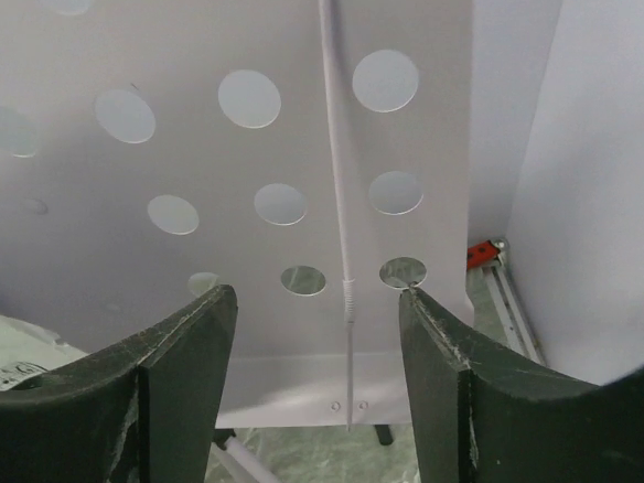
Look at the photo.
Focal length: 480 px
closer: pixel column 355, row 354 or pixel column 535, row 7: pixel column 355, row 354
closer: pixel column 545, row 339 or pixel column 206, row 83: pixel column 206, row 83
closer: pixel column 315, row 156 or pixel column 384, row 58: pixel column 384, row 58
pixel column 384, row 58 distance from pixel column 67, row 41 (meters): 0.095
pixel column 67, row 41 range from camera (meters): 0.144
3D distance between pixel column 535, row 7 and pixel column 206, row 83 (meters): 0.568
